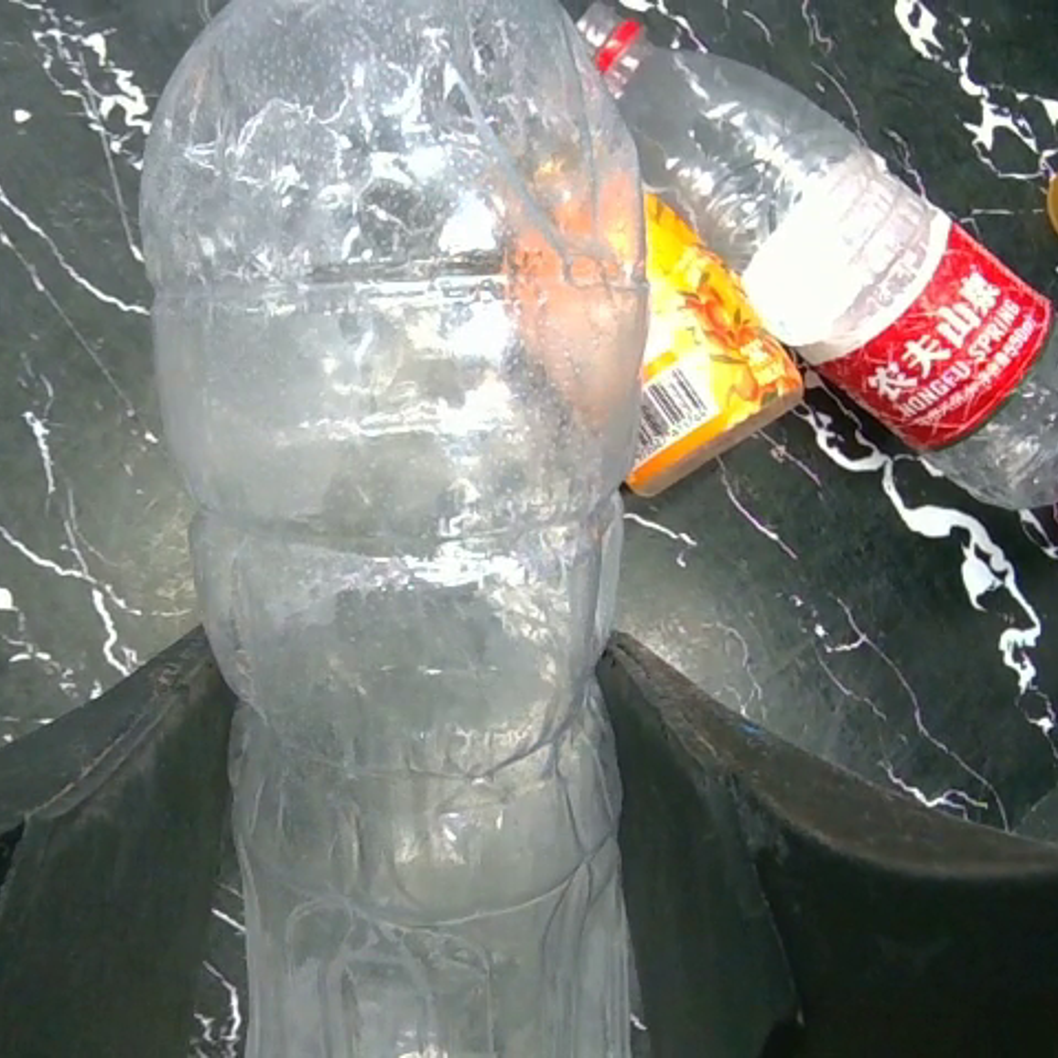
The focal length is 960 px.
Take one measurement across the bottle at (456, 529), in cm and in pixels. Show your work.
Physical size ~ 5.4 cm
Edges: (192, 529), (620, 529)
Size in the image = 620 - 192 = 428 px
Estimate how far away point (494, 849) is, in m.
0.118
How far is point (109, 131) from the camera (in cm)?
32.3
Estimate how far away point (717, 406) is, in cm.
27.7
